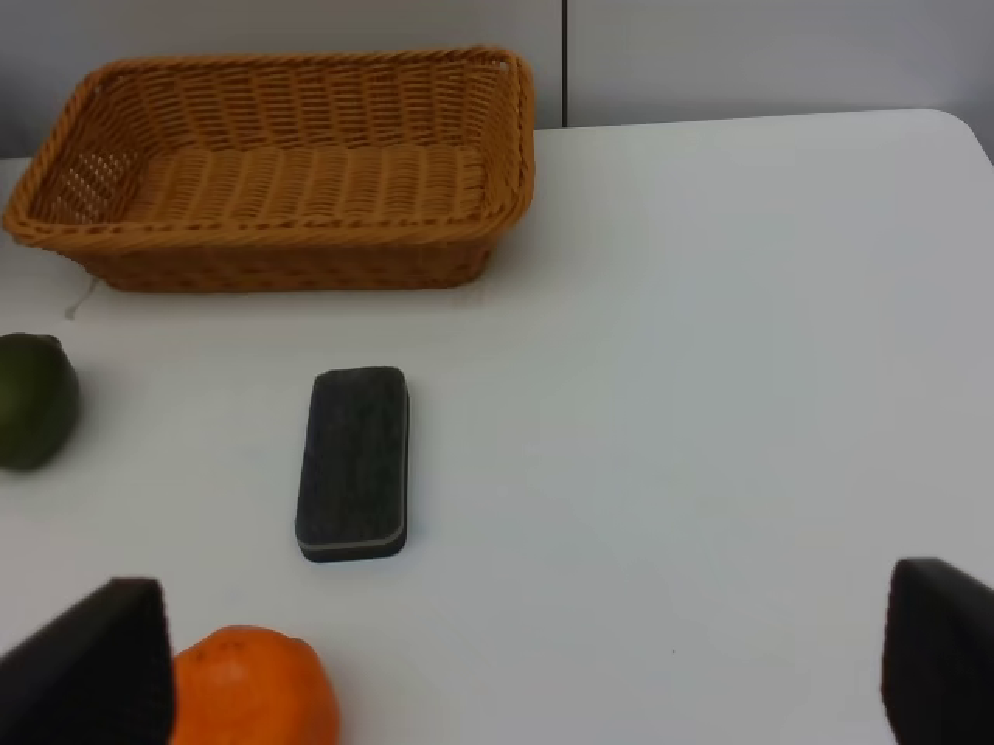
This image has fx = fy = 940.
Q: From this photo, how wide is the eraser? Use centimetres.
A: Roughly 5cm.
Q: Could you estimate how far the eraser is from the camera? Use centimetres.
A: Roughly 45cm.
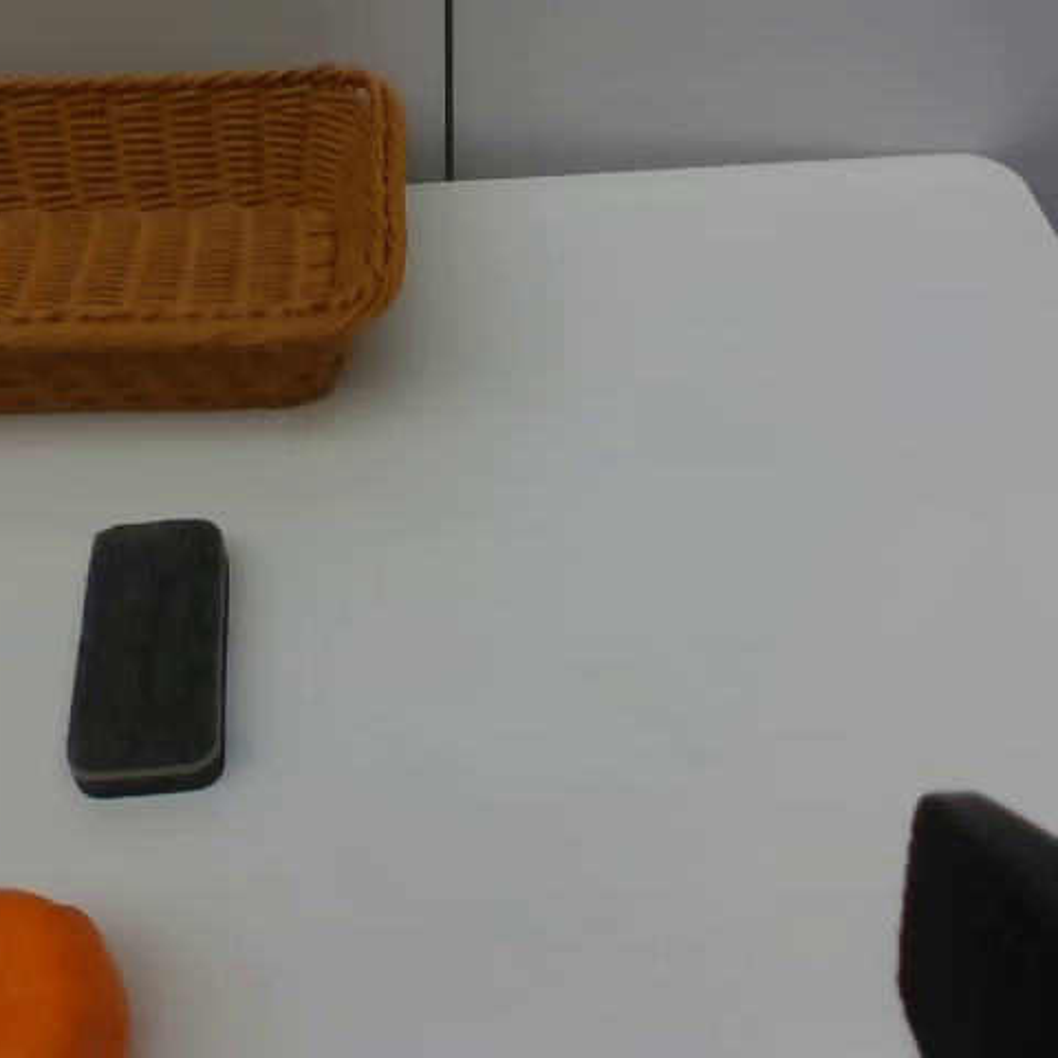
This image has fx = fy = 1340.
Q: Could you estimate how far the eraser is from the camera? Use centimetres.
A: Roughly 45cm.
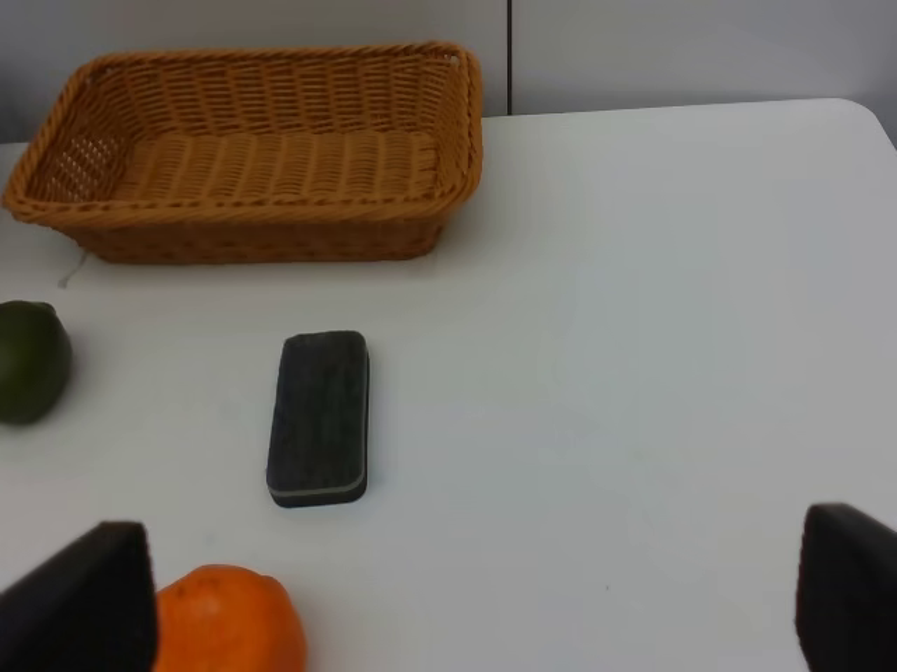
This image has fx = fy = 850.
Q: Could you estimate how far the eraser is from the camera? Use centimetres.
A: Roughly 45cm.
